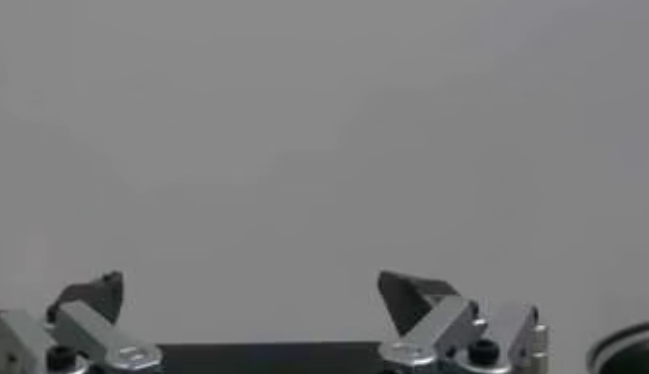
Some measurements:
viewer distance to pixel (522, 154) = 67.1 centimetres.
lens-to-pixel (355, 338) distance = 67.3 centimetres.
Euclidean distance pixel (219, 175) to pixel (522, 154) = 30.4 centimetres.
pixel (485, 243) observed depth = 67.4 centimetres.
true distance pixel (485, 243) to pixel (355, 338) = 16.1 centimetres.
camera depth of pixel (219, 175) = 66.3 centimetres.
